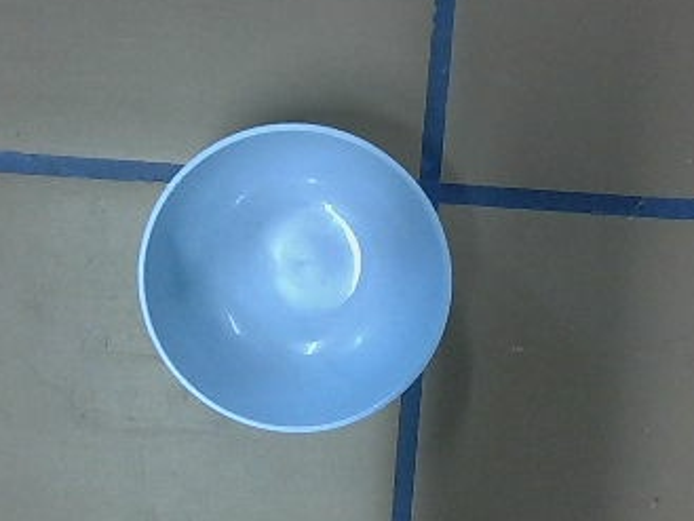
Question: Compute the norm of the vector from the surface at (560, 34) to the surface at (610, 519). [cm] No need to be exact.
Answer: Roughly 24 centimetres in a straight line.

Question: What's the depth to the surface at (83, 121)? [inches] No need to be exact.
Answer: The camera is 19 inches from the surface at (83, 121).

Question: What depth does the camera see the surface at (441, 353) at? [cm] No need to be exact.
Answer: Roughly 49 centimetres from the viewpoint.

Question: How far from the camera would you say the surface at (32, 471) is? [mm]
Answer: 502 millimetres, roughly.

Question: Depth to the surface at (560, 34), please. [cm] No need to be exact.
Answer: 46 centimetres from the camera.

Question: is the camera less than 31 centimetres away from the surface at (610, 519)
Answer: no

